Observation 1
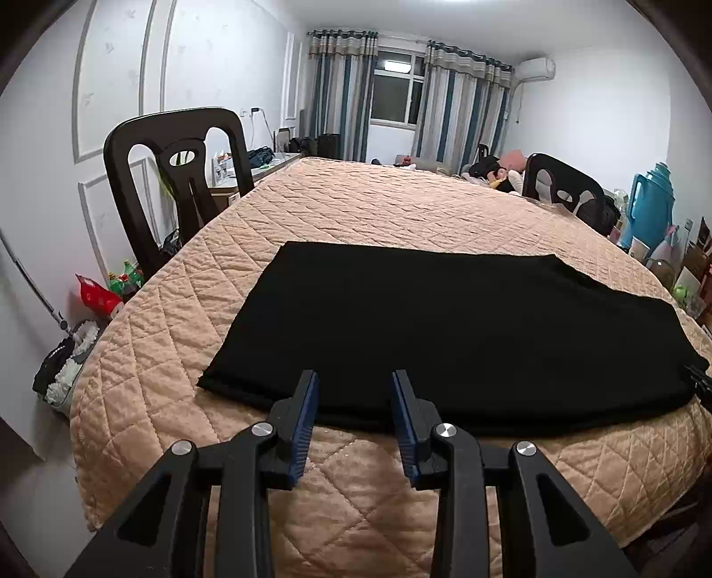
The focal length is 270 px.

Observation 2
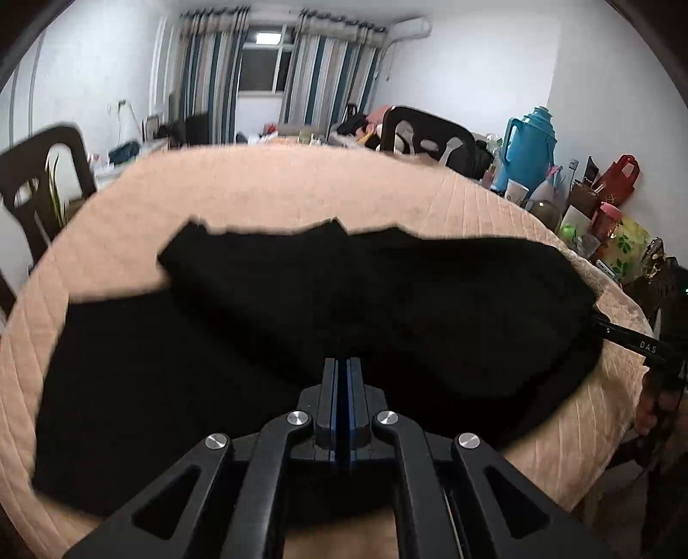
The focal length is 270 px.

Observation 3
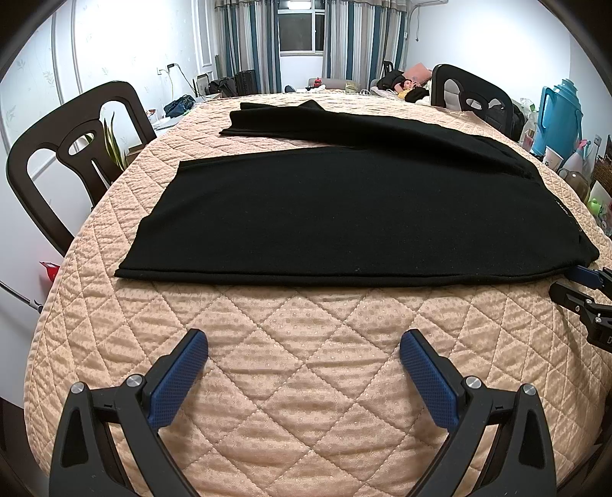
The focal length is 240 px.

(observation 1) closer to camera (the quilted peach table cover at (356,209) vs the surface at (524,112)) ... The quilted peach table cover at (356,209)
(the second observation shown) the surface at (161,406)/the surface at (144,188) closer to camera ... The surface at (161,406)
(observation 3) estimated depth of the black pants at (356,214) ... 0.5 ft
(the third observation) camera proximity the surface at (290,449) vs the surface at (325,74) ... The surface at (290,449)
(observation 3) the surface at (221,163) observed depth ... 0.7 ft
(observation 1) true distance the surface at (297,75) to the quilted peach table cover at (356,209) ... 13.2 ft
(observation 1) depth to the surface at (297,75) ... 9.1 ft
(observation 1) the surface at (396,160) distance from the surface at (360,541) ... 13.6 ft
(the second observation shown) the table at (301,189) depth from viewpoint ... 1.1 ft
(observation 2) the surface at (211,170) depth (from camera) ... 1.2 ft
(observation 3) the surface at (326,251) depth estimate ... 0.5 ft
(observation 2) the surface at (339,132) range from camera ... 9.9 ft
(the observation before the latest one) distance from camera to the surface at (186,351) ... 0.4 ft
